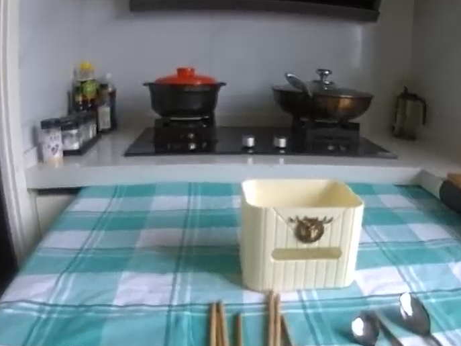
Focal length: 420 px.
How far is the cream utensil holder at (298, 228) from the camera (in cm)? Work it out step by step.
Physical size ≈ 16.1 cm
Edge pixels: (241, 235), (359, 235)
Size in the image = 359 - 241 = 118 px
Distance from the camera = focal length · physical size / size in the image = 420 · 16.1 / 118 = 57.3 cm
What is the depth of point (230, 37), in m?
1.380
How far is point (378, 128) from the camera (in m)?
1.585
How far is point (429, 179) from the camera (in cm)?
101.4
